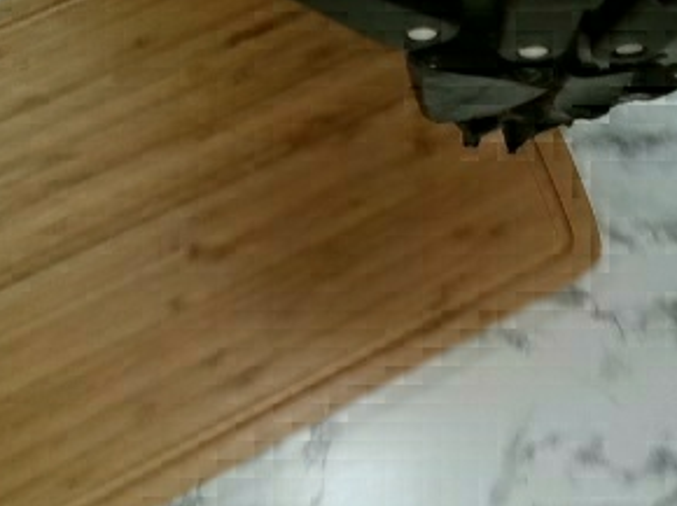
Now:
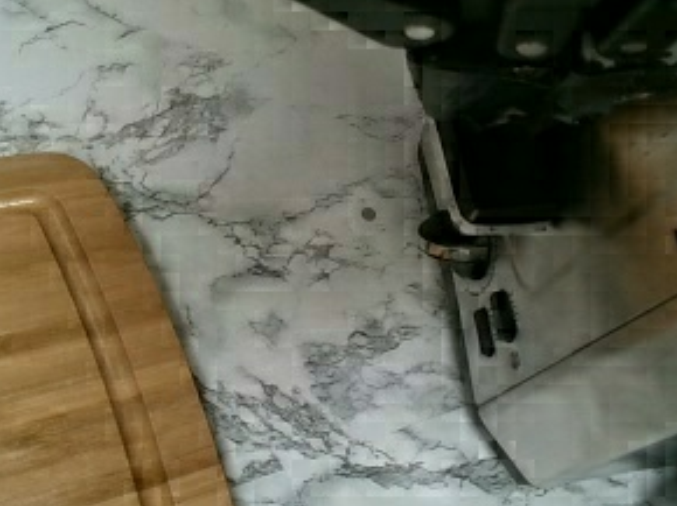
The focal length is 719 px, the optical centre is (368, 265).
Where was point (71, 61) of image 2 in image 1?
out of view
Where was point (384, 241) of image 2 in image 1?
out of view
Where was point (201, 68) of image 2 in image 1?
out of view
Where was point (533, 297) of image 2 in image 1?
out of view
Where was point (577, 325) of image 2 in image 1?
out of view
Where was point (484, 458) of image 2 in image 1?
out of view
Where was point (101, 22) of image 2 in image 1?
out of view
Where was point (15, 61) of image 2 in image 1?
out of view
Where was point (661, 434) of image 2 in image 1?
out of view
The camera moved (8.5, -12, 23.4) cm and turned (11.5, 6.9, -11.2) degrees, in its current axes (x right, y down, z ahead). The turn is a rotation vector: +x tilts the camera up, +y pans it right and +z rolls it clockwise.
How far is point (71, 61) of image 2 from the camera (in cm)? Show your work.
In image 1: out of view, so can't triangulate
Estimated depth ≈ 29.3 cm
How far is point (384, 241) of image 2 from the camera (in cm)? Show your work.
In image 1: out of view, so can't triangulate
Estimated depth ≈ 29.2 cm
